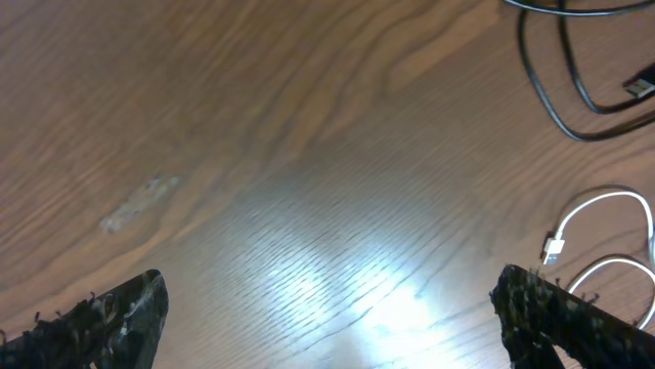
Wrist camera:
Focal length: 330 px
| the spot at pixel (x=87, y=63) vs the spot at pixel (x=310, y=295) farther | the spot at pixel (x=310, y=295) |
